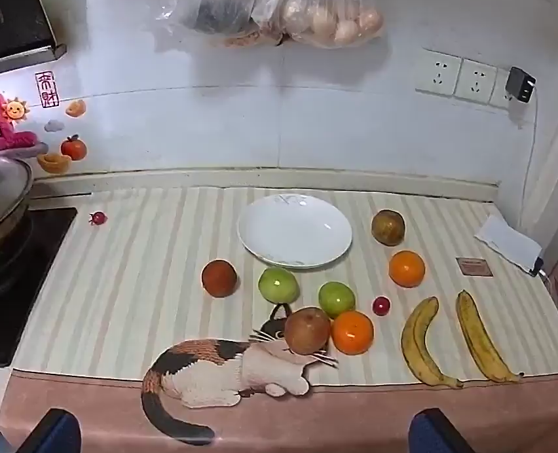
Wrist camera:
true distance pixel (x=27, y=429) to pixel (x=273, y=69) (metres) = 0.733
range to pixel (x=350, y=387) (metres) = 0.521
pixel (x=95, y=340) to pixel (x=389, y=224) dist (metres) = 0.552
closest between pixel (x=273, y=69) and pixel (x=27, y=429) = pixel (x=27, y=429)
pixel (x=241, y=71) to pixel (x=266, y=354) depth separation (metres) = 0.170
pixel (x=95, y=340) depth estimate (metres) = 0.551
